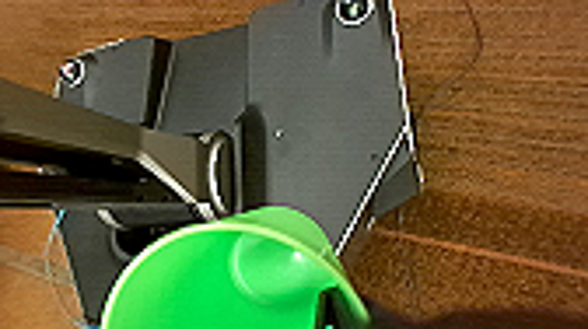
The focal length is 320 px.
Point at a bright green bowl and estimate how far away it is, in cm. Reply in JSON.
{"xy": [232, 274], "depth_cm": 17.9}
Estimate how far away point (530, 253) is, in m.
0.607
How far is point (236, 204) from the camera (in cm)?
43.6
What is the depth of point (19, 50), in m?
1.117
